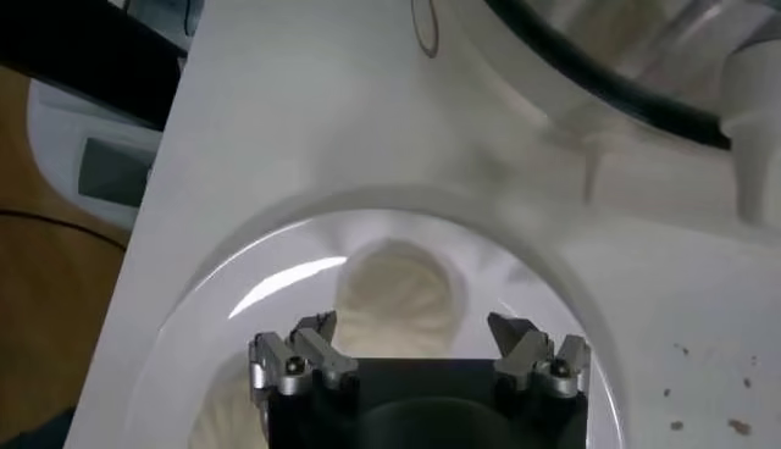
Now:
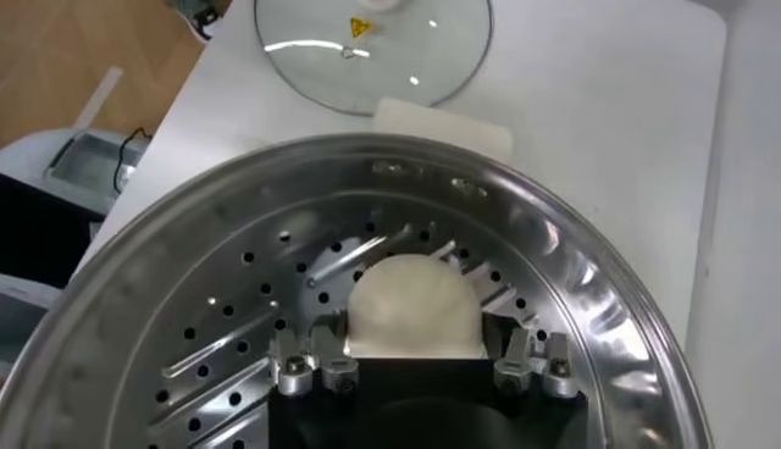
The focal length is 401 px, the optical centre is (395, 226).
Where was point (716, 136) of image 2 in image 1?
out of view
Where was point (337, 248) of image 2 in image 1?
out of view
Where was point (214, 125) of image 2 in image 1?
out of view
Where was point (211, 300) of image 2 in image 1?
out of view
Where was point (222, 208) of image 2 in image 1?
out of view
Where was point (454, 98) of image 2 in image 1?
out of view
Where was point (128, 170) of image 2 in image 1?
[198, 14]
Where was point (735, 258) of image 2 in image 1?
out of view
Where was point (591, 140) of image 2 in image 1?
out of view
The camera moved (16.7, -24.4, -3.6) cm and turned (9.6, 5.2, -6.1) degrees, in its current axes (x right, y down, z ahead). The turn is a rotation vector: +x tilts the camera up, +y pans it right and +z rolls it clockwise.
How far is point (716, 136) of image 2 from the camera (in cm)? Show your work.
Same point in image 1: out of view, so can't triangulate
Depth by eye ≈ 47.0 cm
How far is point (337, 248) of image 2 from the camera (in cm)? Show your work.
Same point in image 1: out of view, so can't triangulate
Depth by eye ≈ 25.2 cm
